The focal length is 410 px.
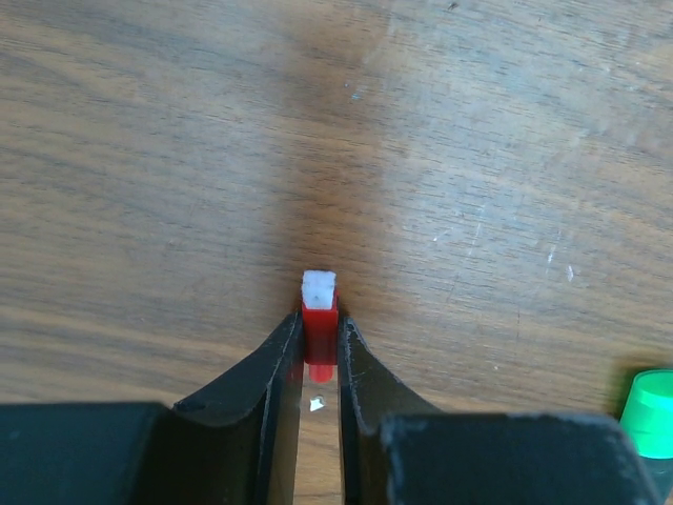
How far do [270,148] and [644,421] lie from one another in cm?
16.9

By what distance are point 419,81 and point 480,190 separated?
3.8 centimetres

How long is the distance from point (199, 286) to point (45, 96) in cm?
7.3

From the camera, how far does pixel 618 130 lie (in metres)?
0.119

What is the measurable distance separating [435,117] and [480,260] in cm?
5.0

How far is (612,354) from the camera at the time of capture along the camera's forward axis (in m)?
0.156

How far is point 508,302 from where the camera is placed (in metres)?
0.146

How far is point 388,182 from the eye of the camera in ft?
0.417

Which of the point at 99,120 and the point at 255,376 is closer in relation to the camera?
the point at 255,376

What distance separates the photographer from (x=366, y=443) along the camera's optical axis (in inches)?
1.70

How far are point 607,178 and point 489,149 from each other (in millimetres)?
39

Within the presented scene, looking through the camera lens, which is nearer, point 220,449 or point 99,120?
point 220,449

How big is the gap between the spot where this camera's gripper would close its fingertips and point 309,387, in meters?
0.035

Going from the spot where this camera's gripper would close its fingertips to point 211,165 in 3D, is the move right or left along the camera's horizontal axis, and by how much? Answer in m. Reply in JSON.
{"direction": "left", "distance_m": 0.032}

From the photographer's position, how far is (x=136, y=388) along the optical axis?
0.169m

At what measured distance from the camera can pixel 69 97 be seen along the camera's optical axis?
0.117 metres

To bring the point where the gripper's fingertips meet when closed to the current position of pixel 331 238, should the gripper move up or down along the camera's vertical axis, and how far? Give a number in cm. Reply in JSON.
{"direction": "up", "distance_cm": 3.0}

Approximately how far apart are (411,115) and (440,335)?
0.080m

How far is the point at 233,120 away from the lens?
119mm

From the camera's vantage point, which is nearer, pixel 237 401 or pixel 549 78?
pixel 237 401

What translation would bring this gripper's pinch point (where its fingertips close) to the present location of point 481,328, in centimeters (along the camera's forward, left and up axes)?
(0.3, -5.9, -0.3)

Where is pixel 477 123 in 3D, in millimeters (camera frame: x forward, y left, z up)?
(119, -39, 38)

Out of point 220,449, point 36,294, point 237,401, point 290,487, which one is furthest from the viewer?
point 36,294

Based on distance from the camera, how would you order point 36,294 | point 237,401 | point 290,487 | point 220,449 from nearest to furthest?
point 220,449 → point 237,401 → point 290,487 → point 36,294

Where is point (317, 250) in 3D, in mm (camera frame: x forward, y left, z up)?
(138, 9, 2)

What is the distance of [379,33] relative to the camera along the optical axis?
0.109 m

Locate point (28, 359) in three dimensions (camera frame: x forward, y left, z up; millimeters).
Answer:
(163, 126, -41)
